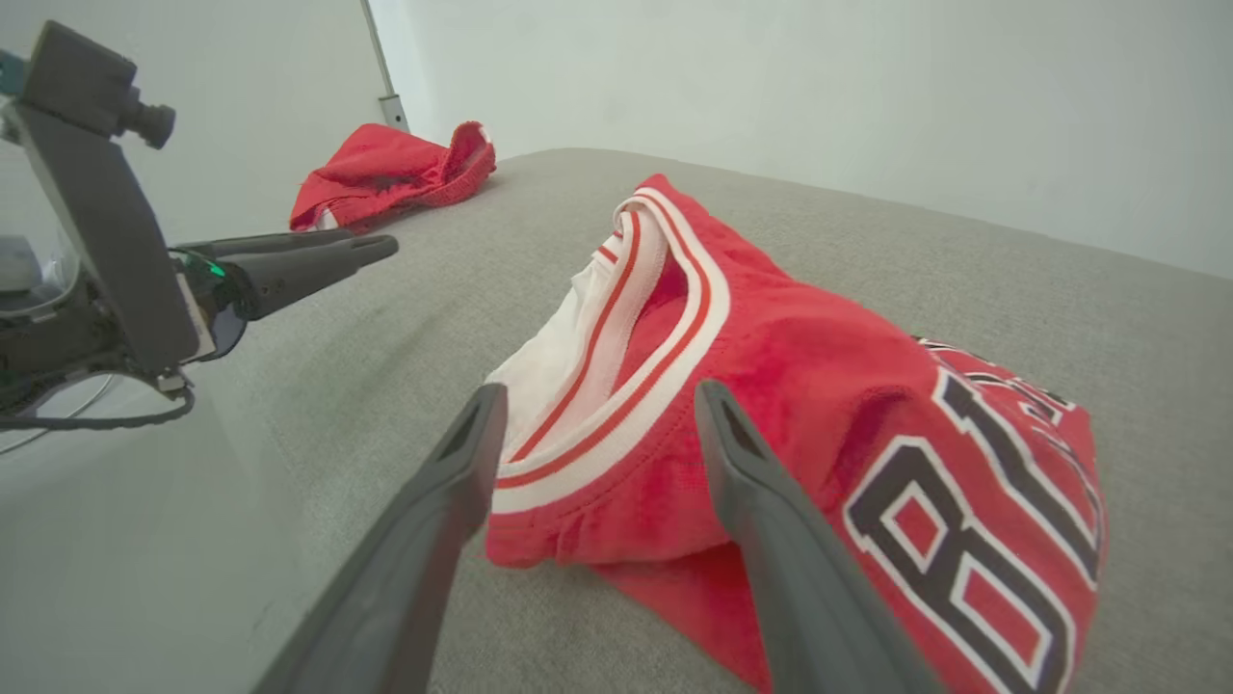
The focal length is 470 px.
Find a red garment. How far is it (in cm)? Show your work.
Position in the image: (391, 172)
Opposite edges: (296, 199), (487, 139)
Span in the image = √((487 - 296)² + (199 - 139)²) = 200 px
Real span ≈ 17.7 cm
Depth = focal length × real span / span in the image = 470 × 17.7 / 200 = 41.6 cm
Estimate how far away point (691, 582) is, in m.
0.15
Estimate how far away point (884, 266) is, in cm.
27.5
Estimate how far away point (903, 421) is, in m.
0.13
